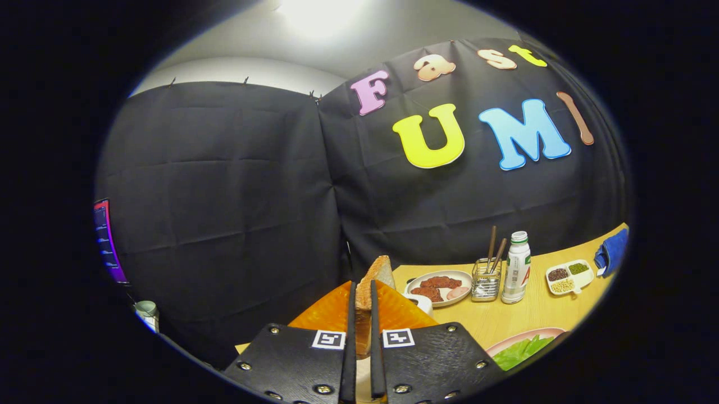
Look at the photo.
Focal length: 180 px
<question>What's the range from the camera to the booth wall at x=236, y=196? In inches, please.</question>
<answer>25.4 inches</answer>
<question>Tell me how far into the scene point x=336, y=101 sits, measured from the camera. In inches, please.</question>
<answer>41.9 inches</answer>
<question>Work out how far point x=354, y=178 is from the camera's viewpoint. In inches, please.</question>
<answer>40.5 inches</answer>
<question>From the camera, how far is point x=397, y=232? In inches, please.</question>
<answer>35.3 inches</answer>
